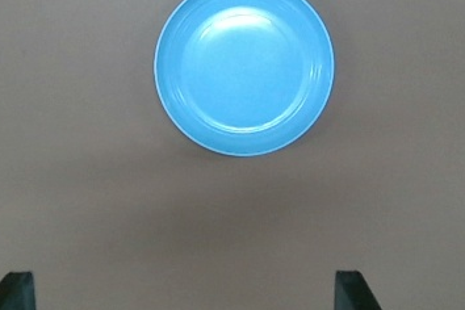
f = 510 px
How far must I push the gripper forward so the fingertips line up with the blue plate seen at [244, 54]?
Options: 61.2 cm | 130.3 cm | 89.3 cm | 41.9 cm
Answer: 41.9 cm
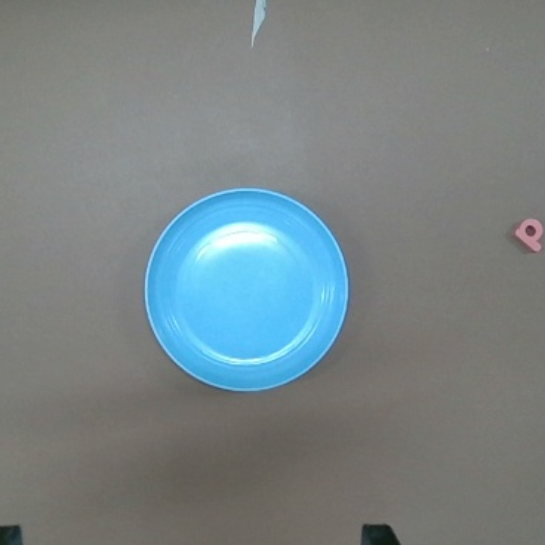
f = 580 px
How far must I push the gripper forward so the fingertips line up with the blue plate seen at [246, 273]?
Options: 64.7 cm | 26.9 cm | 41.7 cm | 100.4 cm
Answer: 41.7 cm
